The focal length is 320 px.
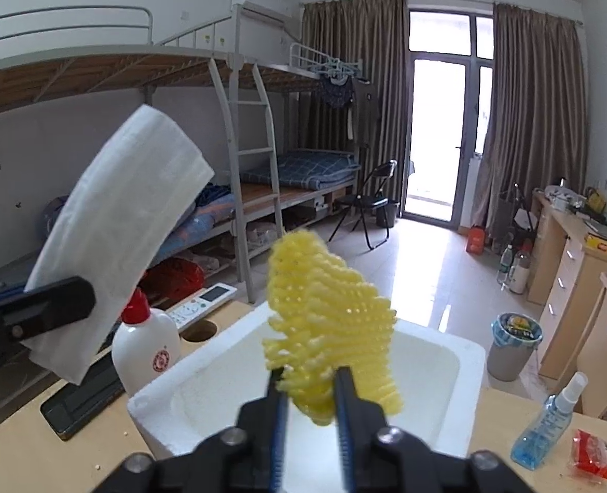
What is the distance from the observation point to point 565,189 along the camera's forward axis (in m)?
1.986

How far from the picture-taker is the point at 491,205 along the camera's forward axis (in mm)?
2830

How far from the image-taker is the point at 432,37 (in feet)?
9.389

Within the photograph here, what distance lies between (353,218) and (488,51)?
2560 mm

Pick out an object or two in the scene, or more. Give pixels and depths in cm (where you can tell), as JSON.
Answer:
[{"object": "blue spray bottle", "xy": [548, 423], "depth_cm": 21.1}, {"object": "red packet", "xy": [592, 456]}, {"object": "black keyboard", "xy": [81, 402], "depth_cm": 29.8}, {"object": "yellow foam net", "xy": [330, 324]}, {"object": "open white foam box", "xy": [455, 371], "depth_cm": 18.8}]

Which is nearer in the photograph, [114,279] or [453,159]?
[114,279]

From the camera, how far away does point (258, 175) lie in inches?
119.77

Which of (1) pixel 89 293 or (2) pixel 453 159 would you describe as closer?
(1) pixel 89 293

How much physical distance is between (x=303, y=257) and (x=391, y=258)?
2.588 m

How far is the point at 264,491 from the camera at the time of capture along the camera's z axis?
2.24 inches

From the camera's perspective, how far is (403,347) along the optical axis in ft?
0.719

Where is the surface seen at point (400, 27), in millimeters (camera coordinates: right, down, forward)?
(1062, -2563, 2879)

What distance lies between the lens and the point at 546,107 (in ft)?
7.550

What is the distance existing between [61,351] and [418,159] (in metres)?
3.795

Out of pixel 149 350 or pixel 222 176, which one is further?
pixel 222 176

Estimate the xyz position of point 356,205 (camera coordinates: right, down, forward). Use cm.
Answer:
(47.4, -37.8, 285.8)

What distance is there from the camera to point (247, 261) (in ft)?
5.974

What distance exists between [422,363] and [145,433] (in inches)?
7.61
